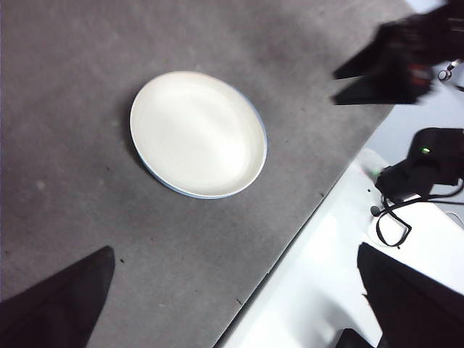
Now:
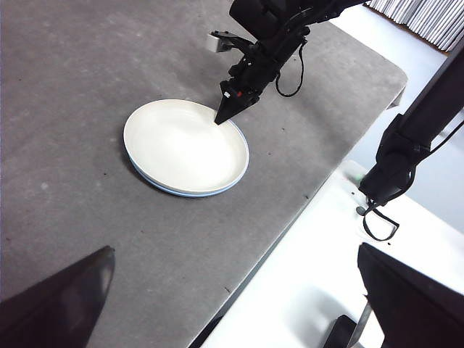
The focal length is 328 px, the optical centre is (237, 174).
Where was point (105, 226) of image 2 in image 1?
[112, 234]
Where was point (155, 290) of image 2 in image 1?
[167, 305]
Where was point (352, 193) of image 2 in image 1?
[368, 190]
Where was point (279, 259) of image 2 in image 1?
[291, 267]
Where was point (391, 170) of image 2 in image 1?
[416, 178]
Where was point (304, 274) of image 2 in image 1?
[314, 282]
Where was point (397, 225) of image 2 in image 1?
[409, 228]
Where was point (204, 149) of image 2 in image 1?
[218, 137]
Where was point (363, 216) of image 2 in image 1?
[377, 218]
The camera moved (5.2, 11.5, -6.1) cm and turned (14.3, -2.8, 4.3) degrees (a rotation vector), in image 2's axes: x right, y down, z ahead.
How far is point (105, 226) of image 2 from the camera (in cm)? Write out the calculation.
Match in image 1: (112, 234)
Lens distortion: small
With the camera's turn undone = (112, 234) rotated by (-14.3, 2.8, -4.3) degrees = (129, 332)
Disparity in y = 332 − 226 = 106 px
Pixels from centre = 332 − 174 = 158 px
Depth = (focal length × move down − pixels from centre × move ahead) / disparity = (328 × 11.5 − 158 × (-6.1)) / 106 = (3772 − (-963.8)) / 106 = 4735.8 / 106 = 44.7 cm
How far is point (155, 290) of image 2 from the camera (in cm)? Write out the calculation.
Match in image 1: (167, 305)
Lens distortion: small
With the camera's turn undone = (167, 305) rotated by (-14.3, 2.8, -4.3) degrees = (189, 416)
Disparity in y = 416 − 290 = 126 px
Pixels from centre = 416 − 174 = 242 px
Depth = (focal length × move down − pixels from centre × move ahead) / disparity = (328 × 11.5 − 242 × (-6.1)) / 126 = (3772 − (-1476.2)) / 126 = 5248.2 / 126 = 41.7 cm
